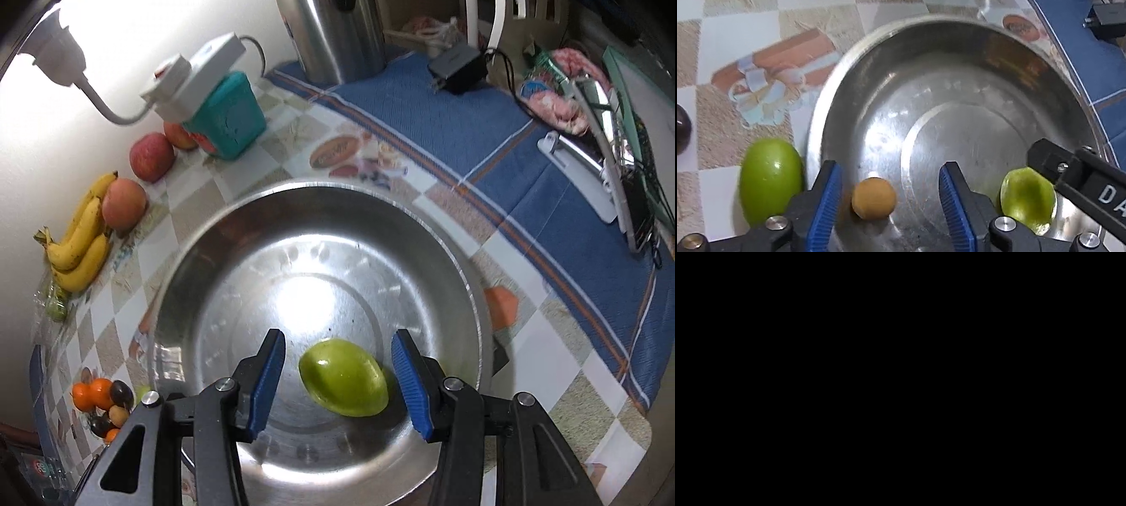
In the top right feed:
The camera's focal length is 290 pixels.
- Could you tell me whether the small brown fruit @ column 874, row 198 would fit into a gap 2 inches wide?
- yes
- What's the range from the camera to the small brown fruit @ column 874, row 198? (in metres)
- Looks like 0.147 metres.
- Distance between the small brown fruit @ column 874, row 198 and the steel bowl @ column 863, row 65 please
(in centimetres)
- That's roughly 8.2 centimetres.
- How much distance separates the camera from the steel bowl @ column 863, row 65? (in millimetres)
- The steel bowl @ column 863, row 65 sits about 184 millimetres away.
